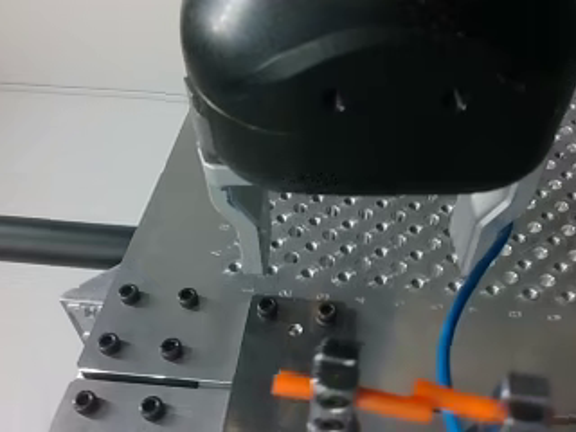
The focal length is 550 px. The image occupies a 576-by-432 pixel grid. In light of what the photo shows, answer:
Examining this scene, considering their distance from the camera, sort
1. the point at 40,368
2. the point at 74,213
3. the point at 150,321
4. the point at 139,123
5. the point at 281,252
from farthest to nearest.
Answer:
the point at 139,123, the point at 74,213, the point at 40,368, the point at 281,252, the point at 150,321

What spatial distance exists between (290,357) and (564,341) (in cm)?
13.8

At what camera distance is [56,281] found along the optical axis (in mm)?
1201

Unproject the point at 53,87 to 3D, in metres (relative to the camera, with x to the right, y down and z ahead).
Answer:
(-0.674, -0.370, 1.637)

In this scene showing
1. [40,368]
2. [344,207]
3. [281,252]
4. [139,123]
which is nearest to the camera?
[281,252]

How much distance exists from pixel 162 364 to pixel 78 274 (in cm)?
103.0

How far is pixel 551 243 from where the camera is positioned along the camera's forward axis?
31.2 centimetres

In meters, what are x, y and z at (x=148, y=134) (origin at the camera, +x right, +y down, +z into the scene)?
(-0.376, -0.221, 1.516)

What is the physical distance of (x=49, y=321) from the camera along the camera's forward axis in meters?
1.135

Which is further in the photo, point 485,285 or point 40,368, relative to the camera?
point 40,368

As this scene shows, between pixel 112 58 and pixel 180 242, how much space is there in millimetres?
1366

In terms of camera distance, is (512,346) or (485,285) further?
(485,285)

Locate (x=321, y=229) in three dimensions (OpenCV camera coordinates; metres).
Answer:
(0.020, 0.008, 0.324)

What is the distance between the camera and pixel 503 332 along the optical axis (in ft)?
0.891

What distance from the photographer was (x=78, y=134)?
1.519m

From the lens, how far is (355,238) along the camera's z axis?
0.318 metres

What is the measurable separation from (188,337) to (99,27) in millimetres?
1399

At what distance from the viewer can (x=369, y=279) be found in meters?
0.297

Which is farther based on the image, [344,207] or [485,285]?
[344,207]

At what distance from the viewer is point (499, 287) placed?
29.1 centimetres

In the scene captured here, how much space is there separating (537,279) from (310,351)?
13.4 centimetres

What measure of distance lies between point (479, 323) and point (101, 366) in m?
0.187

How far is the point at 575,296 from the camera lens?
28.6 cm
